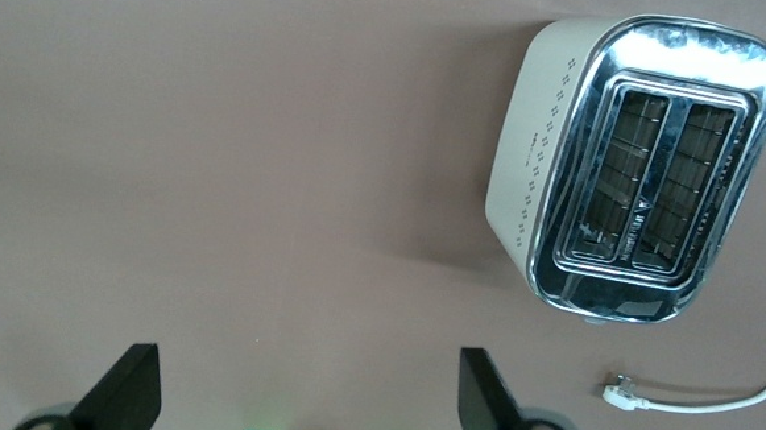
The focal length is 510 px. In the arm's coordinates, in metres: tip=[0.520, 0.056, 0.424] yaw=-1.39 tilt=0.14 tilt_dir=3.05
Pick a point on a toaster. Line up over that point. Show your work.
Toaster: pixel (629, 147)
Spot straight below the gripper: (347, 132)
Gap right in the picture ≈ 0.240 m
Gap up in the picture ≈ 0.011 m, after correcting for the viewing angle (in raw pixels, the point is below the landing spot)
Picture right, in the arm's axes = (cos(yaw), sin(yaw)) = (cos(-1.39), sin(-1.39)) = (0.180, -0.984)
Picture up, in the arm's axes = (-sin(yaw), cos(yaw)) = (0.984, 0.180)
Move = gap right × picture right + gap up × picture up = 0.240 × (0.180, -0.984) + 0.011 × (0.984, 0.180) = (0.054, -0.234) m
Target = tip + move = (0.520, 0.056) + (0.054, -0.234) = (0.574, -0.178) m
Length of the move = √(0.054² + (-0.234)²) = 0.240 m
Lined up before the move (within 0.02 m)? 0.240 ≥ 0.02, so no
